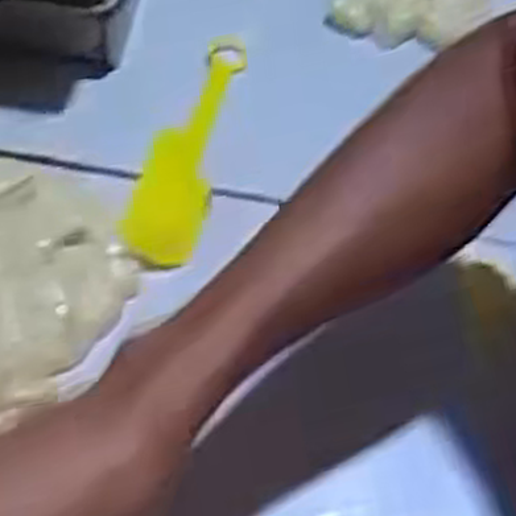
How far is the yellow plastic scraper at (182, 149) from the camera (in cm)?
67.2
